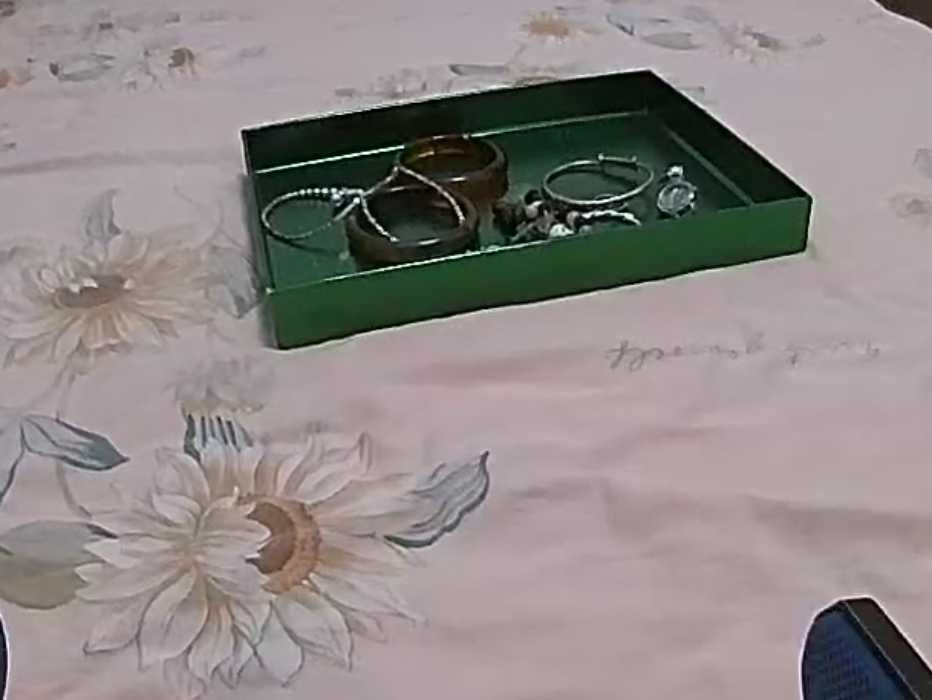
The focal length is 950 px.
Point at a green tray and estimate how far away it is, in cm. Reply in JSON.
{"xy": [752, 215], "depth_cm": 47.7}
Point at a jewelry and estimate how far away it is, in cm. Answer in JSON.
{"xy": [632, 173], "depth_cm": 58.7}
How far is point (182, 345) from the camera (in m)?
0.455
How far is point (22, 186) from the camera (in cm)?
63.8
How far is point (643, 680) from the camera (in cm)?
28.2
